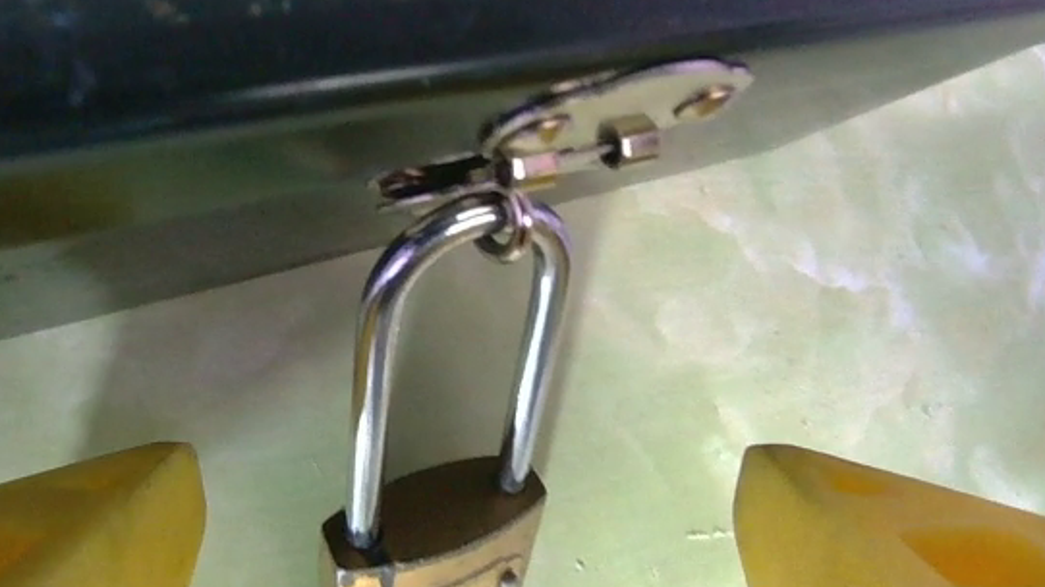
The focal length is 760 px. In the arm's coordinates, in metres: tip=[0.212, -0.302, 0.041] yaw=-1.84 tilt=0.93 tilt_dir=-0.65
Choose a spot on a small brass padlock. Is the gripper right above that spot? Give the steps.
Small brass padlock: pixel (431, 586)
Going straight down, the gripper lands at: (386, 438)
Gap right in the picture ≈ 0.000 m
Gap up in the picture ≈ -0.018 m
Picture right, in the arm's axes = (cos(yaw), sin(yaw)) = (cos(-1.84), sin(-1.84)) = (-0.266, -0.964)
Picture up, in the arm's axes = (-sin(yaw), cos(yaw)) = (0.964, -0.266)
Move = gap right * picture right + gap up * picture up = 0.000 * (-0.266, -0.964) + (-0.018) * (0.964, -0.266) = (-0.017, 0.005) m
Target = tip + move = (0.212, -0.302) + (-0.017, 0.005) = (0.195, -0.297) m
Distance to move = sqrt((-0.017)^2 + 0.005^2) = 0.018 m
Lined up (within 0.02 m)? 0.018 < 0.02, so yes
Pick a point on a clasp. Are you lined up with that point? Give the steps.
Clasp: pixel (615, 114)
Going straight down, the gripper lands at: (386, 438)
Gap right in the picture ≈ -0.013 m (measured in the arm's xy plane; from this camera angle, the point appears right of the landing spot)
Gap up in the picture ≈ 0.020 m
Picture right, in the arm's axes = (cos(yaw), sin(yaw)) = (cos(-1.84), sin(-1.84)) = (-0.266, -0.964)
Picture up, in the arm's axes = (-sin(yaw), cos(yaw)) = (0.964, -0.266)
Move = gap right * picture right + gap up * picture up = -0.013 * (-0.266, -0.964) + 0.020 * (0.964, -0.266) = (0.023, 0.007) m
Target = tip + move = (0.212, -0.302) + (0.023, 0.007) = (0.235, -0.295) m
Distance to move = sqrt(0.023^2 + 0.007^2) = 0.024 m
Lined up (within 0.02 m)? 0.024 >= 0.02, so no
